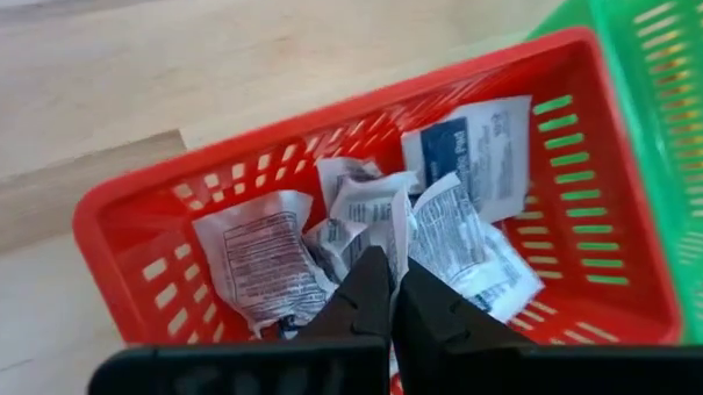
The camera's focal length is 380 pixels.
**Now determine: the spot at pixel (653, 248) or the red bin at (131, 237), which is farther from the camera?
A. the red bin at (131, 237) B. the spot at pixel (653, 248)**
B.

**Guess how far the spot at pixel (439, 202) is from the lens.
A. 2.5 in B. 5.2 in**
B.

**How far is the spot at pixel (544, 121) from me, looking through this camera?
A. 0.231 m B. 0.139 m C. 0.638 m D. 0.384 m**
B.

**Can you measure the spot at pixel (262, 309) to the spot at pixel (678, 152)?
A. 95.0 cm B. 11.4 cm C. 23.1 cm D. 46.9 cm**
C.

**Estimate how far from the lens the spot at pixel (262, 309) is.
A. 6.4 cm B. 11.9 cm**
B.

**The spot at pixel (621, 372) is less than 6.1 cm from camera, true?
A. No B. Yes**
B.

